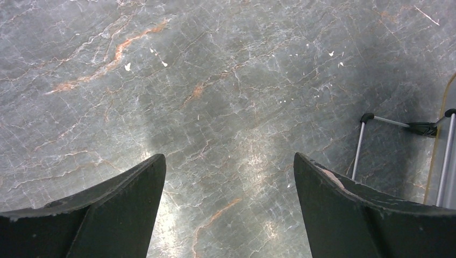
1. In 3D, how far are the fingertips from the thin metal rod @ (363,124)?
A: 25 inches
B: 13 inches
B: 13 inches
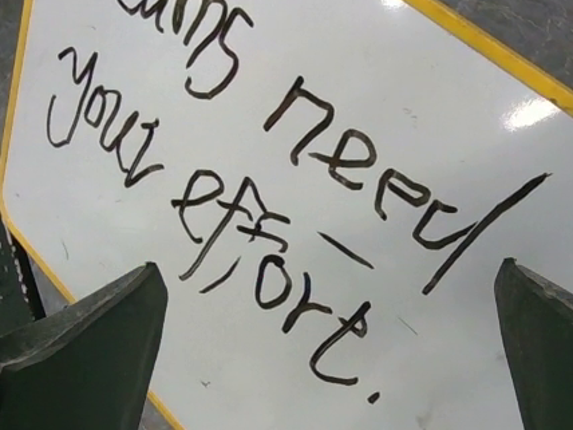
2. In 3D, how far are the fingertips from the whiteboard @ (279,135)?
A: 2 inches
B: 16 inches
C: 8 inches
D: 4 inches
D: 4 inches
